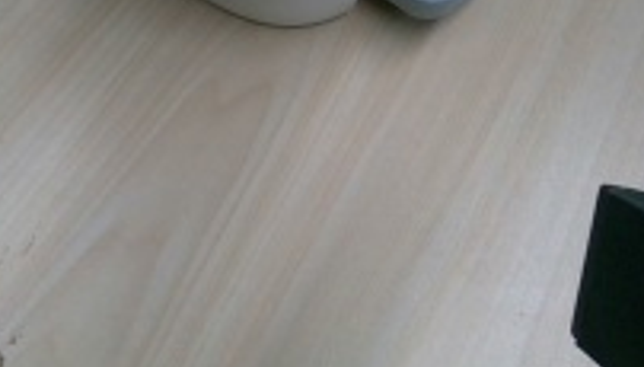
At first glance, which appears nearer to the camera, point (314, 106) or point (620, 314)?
point (620, 314)

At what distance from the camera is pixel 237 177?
269 mm

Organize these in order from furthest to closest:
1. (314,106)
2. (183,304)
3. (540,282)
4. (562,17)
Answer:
(562,17), (314,106), (540,282), (183,304)

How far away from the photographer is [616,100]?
305mm

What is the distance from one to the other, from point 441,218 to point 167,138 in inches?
4.36

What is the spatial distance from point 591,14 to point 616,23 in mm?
11

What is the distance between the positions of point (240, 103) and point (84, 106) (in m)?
0.064

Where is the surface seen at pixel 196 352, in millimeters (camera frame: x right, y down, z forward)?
(-44, 59, 238)

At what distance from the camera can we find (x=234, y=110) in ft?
0.925

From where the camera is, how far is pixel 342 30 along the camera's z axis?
30.6 cm

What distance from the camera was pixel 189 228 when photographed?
0.258 meters

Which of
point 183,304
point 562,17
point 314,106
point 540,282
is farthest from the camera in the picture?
point 562,17

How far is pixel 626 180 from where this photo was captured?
28.8 cm

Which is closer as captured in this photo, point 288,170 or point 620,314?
point 620,314

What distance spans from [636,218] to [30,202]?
22.8cm

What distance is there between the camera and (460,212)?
0.274m

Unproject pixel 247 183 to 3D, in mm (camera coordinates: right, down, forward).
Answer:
(-30, 0, 269)

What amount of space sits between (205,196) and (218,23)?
83mm

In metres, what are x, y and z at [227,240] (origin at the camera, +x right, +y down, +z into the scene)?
(-0.036, 0.021, 0.257)

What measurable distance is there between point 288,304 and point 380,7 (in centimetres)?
14.2

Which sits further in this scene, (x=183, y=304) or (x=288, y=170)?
(x=288, y=170)

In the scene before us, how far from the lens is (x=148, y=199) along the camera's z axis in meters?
0.260

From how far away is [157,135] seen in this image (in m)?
0.273
